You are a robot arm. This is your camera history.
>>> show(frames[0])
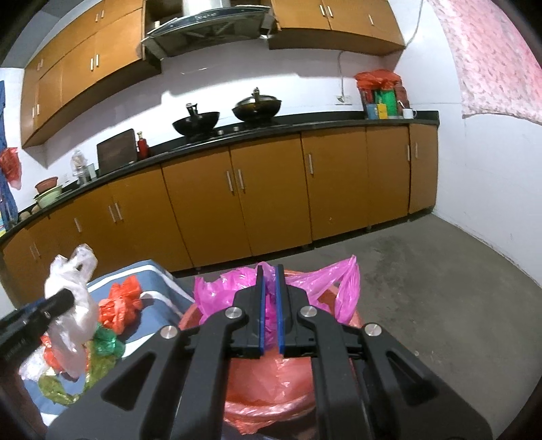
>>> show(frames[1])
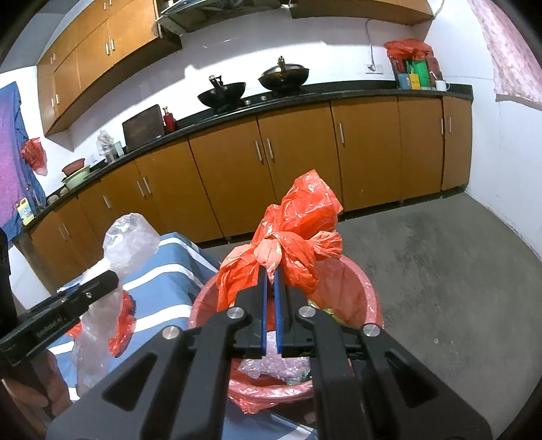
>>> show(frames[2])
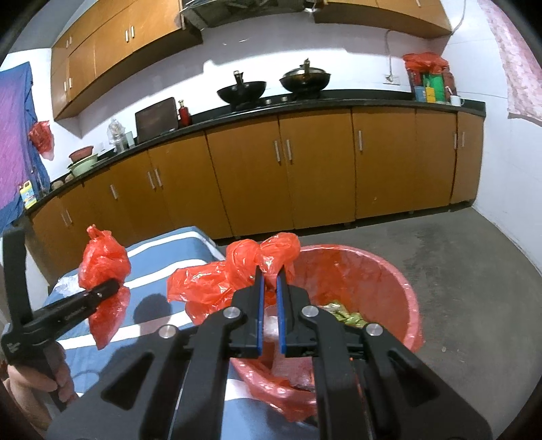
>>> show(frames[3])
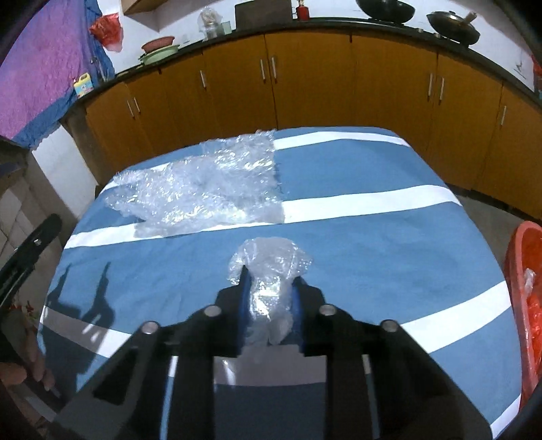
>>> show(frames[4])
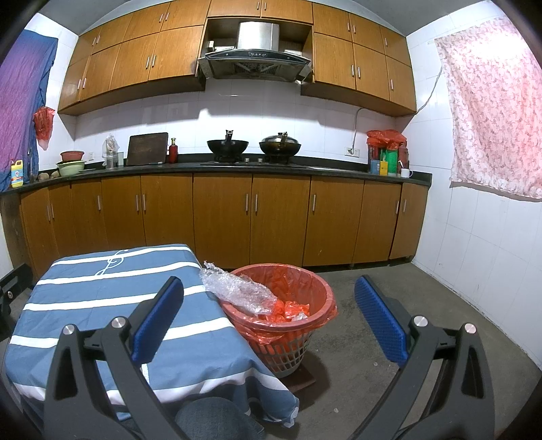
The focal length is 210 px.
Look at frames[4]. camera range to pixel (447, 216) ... 1223 millimeters
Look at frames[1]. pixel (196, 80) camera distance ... 1250 millimeters
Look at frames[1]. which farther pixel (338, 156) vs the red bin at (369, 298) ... pixel (338, 156)
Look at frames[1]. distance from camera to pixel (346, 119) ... 924 millimeters
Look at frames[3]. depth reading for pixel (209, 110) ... 1081 millimeters
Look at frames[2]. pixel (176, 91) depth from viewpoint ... 1306 millimeters
